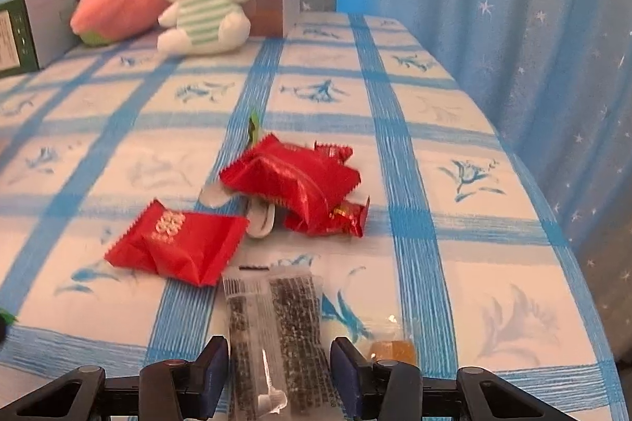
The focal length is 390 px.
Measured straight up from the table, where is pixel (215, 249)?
Its height is 1.8 cm.
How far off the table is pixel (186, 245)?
It's 2.3 cm up.
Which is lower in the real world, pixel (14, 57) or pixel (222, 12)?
It's pixel (14, 57).
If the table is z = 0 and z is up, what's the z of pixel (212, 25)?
Its height is 4.3 cm.
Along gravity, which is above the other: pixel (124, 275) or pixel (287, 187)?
It's pixel (287, 187).
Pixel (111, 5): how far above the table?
It's 7.0 cm up.
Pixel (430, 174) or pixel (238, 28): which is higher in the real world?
Pixel (238, 28) is higher.
